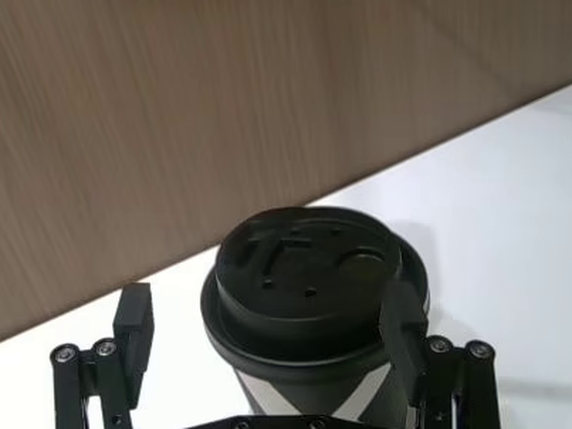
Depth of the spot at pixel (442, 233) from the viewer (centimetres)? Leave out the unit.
37.4
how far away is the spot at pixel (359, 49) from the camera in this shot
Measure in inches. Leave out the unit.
16.6
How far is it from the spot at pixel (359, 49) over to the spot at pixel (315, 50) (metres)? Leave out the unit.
0.039
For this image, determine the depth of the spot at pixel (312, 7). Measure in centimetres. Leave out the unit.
38.7
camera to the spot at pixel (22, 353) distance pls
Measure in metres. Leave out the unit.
0.365
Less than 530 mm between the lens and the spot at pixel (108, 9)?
Yes
